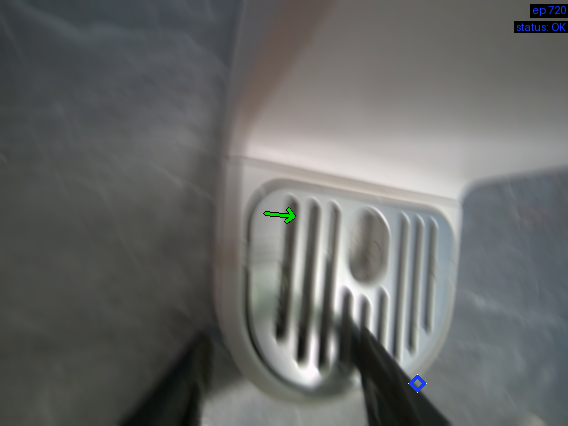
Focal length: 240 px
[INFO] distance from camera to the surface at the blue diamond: 15 cm
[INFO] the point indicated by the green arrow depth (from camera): 9 cm
